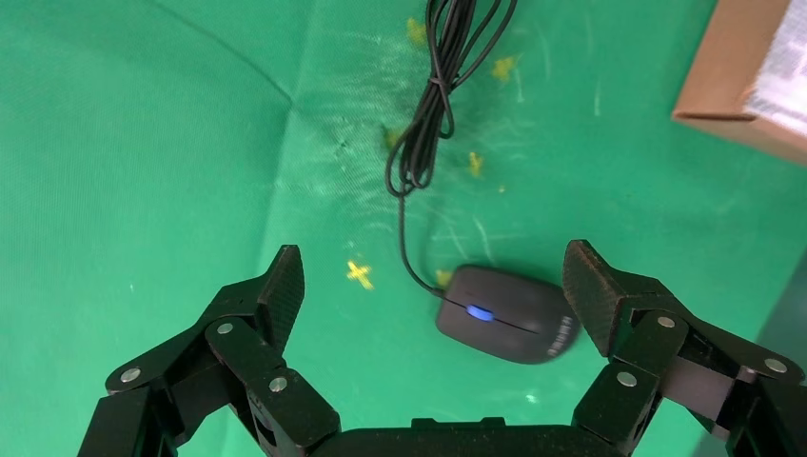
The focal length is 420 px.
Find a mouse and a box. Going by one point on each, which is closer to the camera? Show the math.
Mouse: pixel (505, 313), depth ≈ 28.4 cm
Box: pixel (743, 92), depth ≈ 23.7 cm
Compare the depths: 23.7 < 28.4
Closer: box
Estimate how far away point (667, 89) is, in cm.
28.7
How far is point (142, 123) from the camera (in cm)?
22.0
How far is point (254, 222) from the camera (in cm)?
24.9
